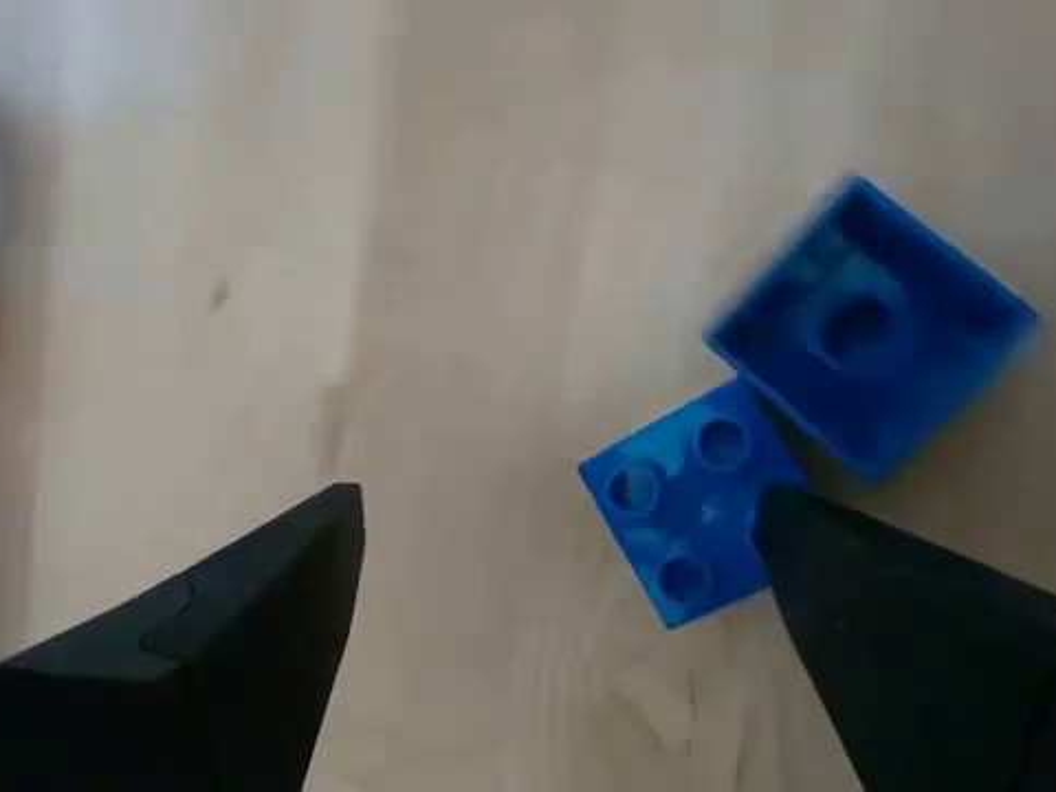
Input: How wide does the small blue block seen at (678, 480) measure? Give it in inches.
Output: 1.1 inches.
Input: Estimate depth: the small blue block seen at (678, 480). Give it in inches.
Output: 4.4 inches.
